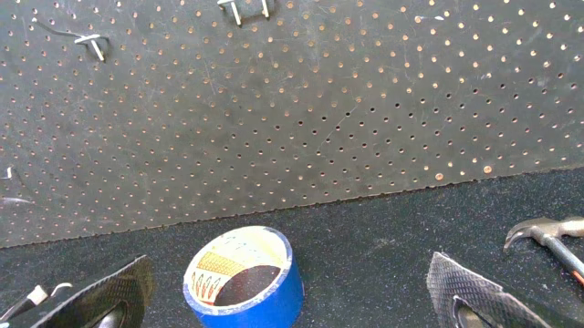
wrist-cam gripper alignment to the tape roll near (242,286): left by 1.9 inches, then down by 6.4 inches
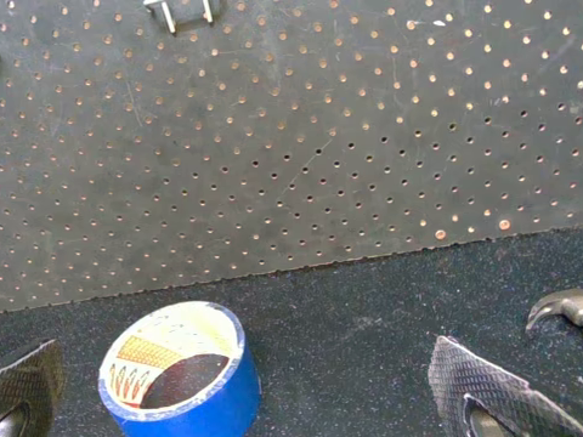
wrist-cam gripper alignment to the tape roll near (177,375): left by 2.1 inches, then down by 6.4 inches
